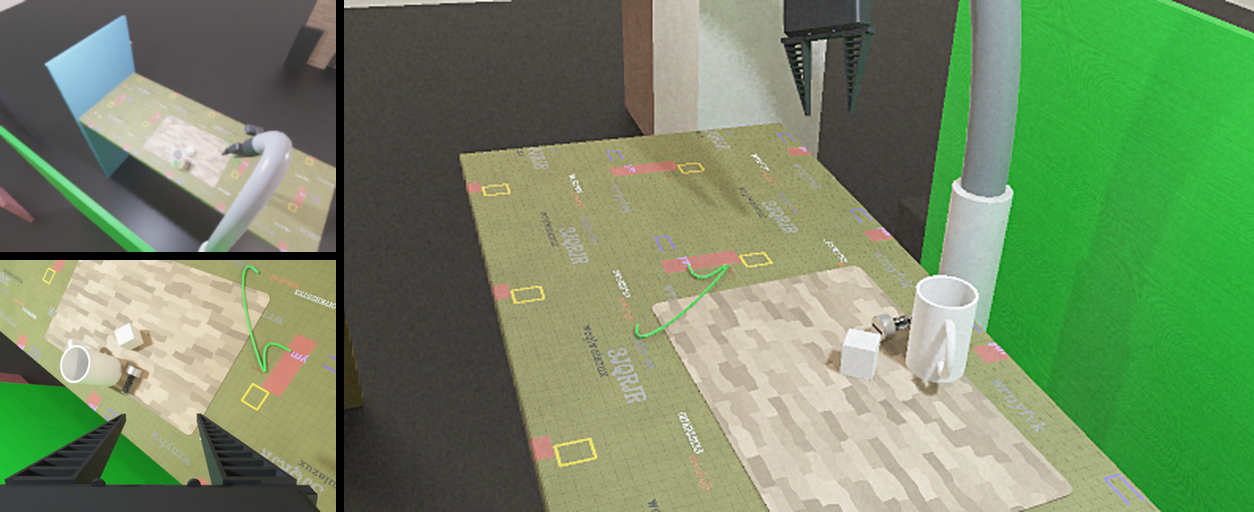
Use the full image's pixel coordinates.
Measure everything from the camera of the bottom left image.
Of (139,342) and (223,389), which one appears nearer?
(223,389)

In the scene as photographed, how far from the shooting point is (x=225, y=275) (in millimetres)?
373

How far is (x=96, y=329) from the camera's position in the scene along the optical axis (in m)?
0.46

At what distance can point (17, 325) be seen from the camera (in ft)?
1.84

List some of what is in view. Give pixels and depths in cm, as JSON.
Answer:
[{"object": "mug", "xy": [98, 367], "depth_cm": 36.4}, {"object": "block", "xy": [129, 337], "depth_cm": 38.6}, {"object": "bolt", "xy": [131, 377], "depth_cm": 40.1}]

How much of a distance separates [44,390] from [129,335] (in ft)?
3.19

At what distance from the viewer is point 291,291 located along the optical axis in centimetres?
33.5

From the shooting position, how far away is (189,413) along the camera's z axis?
378 millimetres

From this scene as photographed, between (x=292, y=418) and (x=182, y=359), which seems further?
(x=182, y=359)

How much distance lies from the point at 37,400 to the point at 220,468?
1139 mm

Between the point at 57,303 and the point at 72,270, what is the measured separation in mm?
90

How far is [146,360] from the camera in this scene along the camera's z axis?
1.363 ft

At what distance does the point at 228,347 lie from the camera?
361 mm

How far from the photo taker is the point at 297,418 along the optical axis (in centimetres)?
32.0

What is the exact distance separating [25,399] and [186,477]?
918 millimetres

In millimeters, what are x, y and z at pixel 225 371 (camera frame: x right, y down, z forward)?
(101, -26, 360)

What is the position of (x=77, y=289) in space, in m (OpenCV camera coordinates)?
(-0.218, -0.233, 0.493)

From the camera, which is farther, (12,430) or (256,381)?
(12,430)
